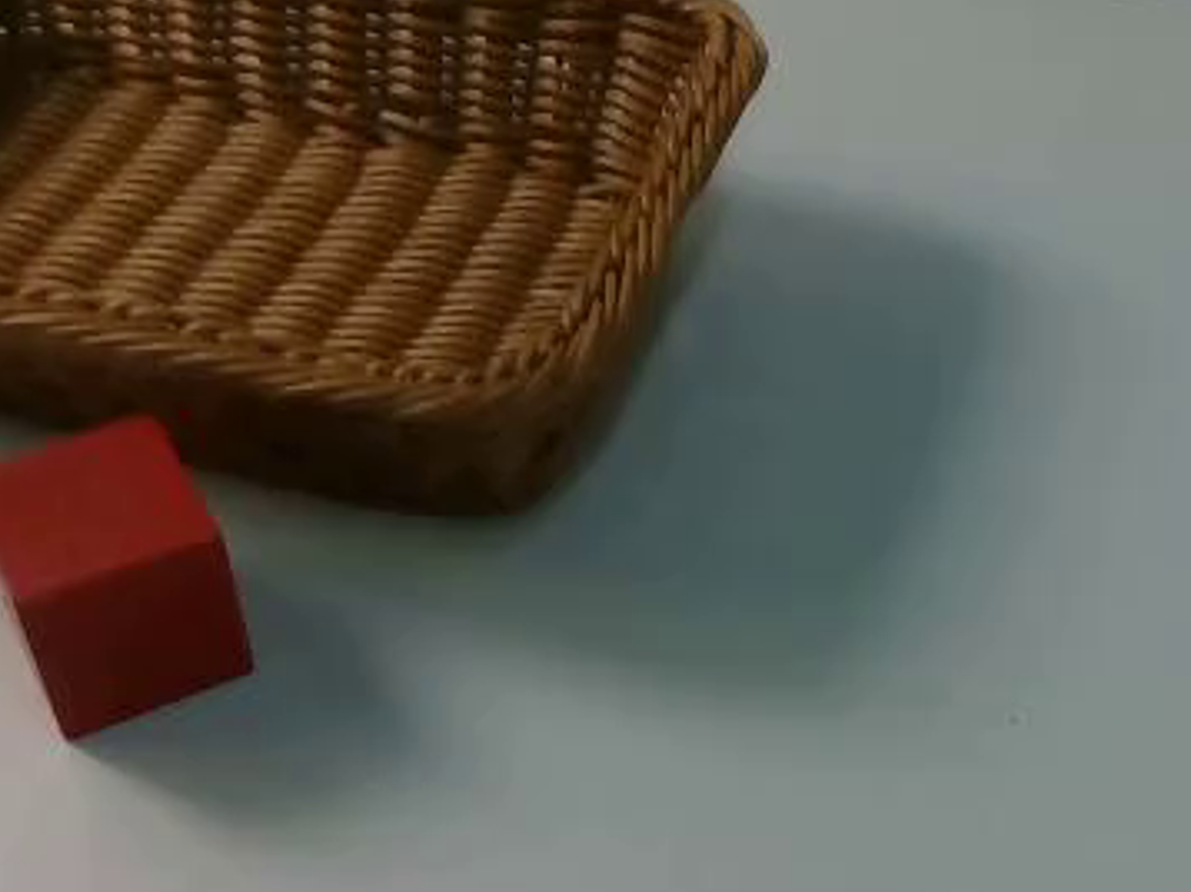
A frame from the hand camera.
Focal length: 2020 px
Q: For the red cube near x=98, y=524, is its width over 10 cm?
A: No.
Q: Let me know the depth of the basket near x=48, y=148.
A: 65.7 cm.
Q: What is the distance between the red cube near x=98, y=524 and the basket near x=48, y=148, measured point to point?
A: 24.1 cm.
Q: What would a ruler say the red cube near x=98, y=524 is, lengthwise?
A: 6.7 cm.
